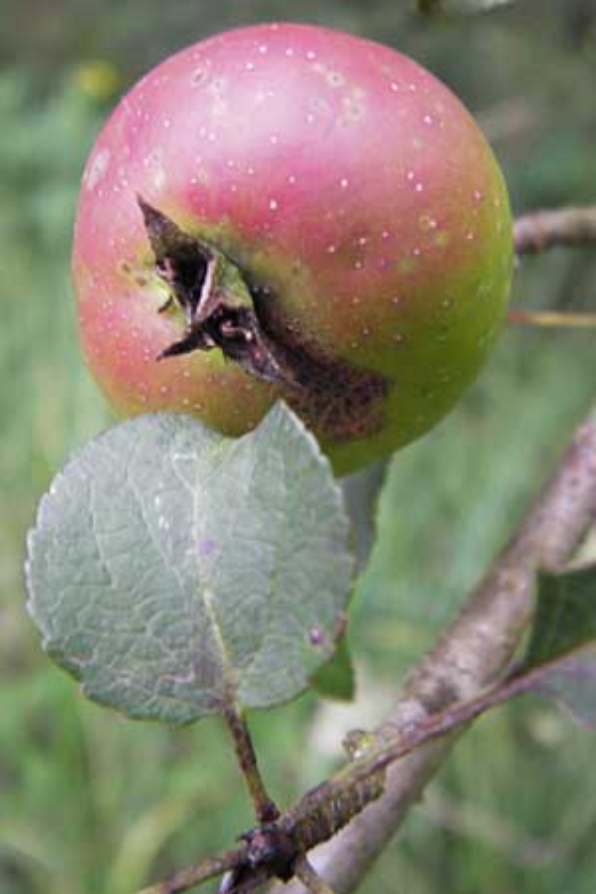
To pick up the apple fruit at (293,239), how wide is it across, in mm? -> 39
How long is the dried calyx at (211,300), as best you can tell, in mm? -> 20
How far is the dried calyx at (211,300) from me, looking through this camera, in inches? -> 6.9
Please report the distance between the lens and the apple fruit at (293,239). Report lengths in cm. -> 17.8
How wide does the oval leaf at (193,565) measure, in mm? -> 27
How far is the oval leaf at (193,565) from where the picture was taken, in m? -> 0.171
